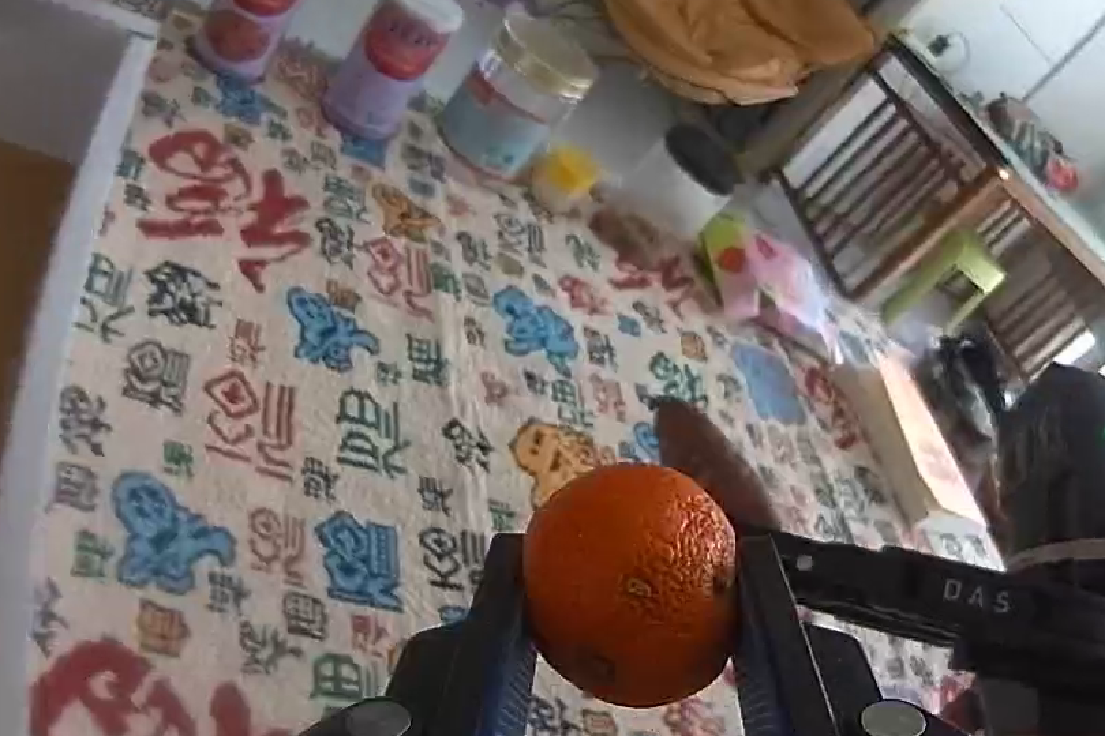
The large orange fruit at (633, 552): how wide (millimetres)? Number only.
29
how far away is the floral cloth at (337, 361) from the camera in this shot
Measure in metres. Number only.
0.47
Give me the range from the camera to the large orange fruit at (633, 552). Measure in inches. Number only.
4
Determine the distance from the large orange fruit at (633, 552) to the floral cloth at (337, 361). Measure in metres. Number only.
0.39
